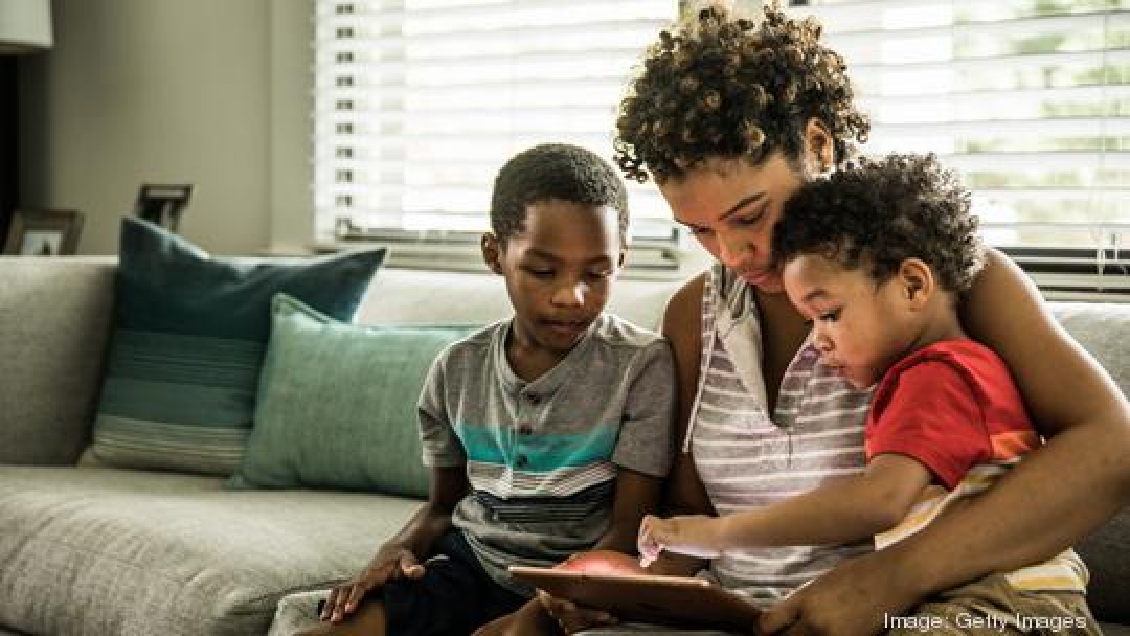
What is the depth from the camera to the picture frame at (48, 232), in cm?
398.6
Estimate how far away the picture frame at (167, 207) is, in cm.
382.2
